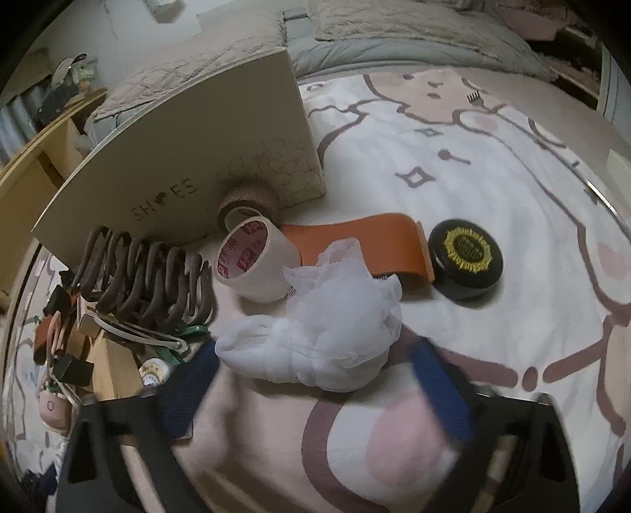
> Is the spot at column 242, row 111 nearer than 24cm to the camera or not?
Yep
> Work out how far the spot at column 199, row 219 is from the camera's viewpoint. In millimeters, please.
175mm
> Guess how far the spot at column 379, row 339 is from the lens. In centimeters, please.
8.0cm
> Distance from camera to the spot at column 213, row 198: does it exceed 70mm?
Yep
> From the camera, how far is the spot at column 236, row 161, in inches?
5.7in
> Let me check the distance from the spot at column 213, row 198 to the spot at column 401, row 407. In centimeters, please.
17.7cm
